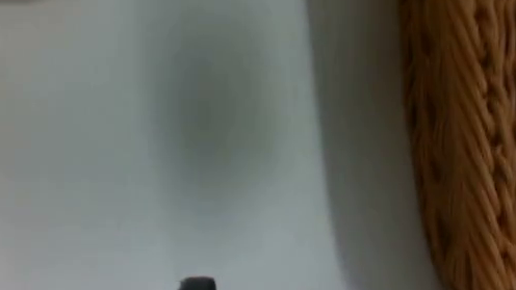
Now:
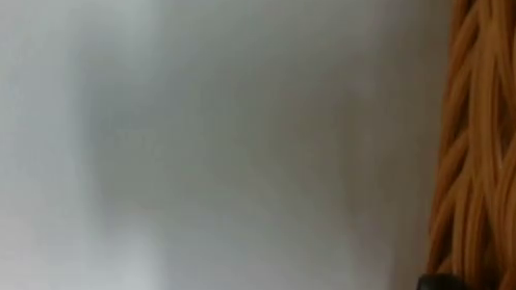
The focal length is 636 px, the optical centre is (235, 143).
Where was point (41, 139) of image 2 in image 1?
out of view
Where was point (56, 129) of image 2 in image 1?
out of view
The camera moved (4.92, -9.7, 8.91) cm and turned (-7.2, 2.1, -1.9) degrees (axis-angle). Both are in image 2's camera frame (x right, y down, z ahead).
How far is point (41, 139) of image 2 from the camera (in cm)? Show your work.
In image 1: out of view, so can't triangulate
Depth ≈ 12.8 cm
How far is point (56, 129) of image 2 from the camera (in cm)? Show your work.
In image 1: out of view, so can't triangulate
Depth ≈ 12.9 cm
